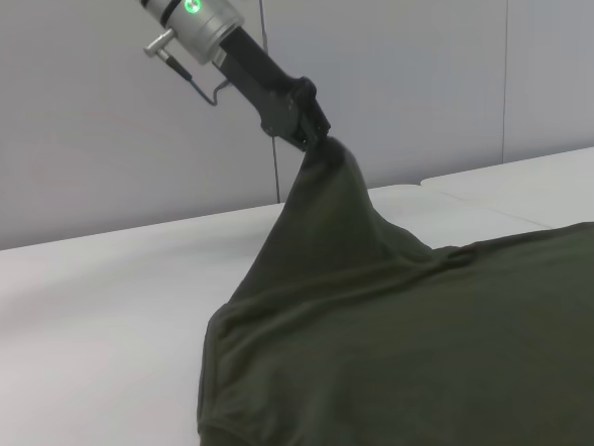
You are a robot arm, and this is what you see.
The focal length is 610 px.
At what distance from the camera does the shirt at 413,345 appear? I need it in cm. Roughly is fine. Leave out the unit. 42
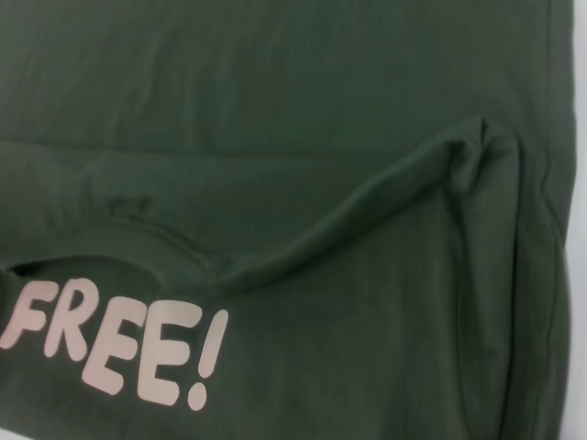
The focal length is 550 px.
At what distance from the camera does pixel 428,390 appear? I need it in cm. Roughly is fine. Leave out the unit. 24
